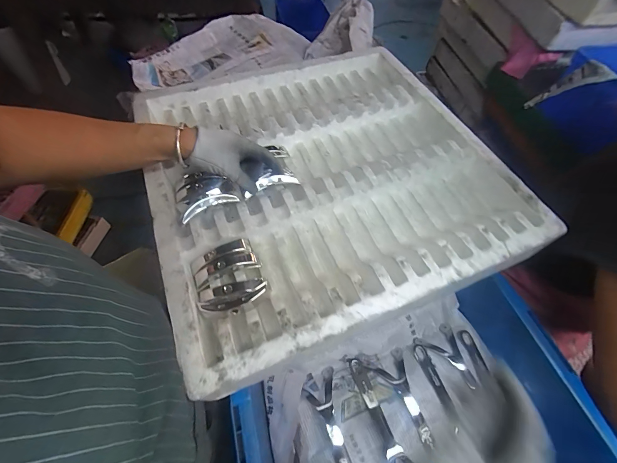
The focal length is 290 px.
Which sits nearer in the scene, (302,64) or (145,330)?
(145,330)

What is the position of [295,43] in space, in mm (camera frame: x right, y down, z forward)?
(-34, -539, 843)

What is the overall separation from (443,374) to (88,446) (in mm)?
549

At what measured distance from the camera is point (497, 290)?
0.512 meters

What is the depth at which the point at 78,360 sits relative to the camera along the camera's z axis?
0.201 m

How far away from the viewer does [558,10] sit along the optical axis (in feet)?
2.991

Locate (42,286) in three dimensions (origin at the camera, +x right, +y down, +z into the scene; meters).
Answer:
(-0.182, 0.038, 0.206)

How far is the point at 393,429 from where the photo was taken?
1.593 feet

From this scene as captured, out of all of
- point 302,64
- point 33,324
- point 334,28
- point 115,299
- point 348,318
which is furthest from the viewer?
point 334,28

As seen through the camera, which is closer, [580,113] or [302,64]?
[302,64]

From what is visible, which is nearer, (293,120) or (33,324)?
(33,324)

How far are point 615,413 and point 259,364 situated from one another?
49.4cm

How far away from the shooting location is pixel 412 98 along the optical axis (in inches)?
22.84

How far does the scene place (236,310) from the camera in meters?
0.364

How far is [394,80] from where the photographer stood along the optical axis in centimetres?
63.8

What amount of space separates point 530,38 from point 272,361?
1400 millimetres

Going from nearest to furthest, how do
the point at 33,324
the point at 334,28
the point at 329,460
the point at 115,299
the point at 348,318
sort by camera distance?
1. the point at 33,324
2. the point at 115,299
3. the point at 348,318
4. the point at 329,460
5. the point at 334,28

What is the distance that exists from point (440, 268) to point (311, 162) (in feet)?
0.911

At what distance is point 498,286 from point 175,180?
0.597 meters

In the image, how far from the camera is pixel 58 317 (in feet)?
0.675

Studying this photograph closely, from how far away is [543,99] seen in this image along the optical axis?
94.2 centimetres

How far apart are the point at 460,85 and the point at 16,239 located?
1.730 metres

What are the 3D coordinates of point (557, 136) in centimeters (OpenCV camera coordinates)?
(88.2, -33.7, 99.4)
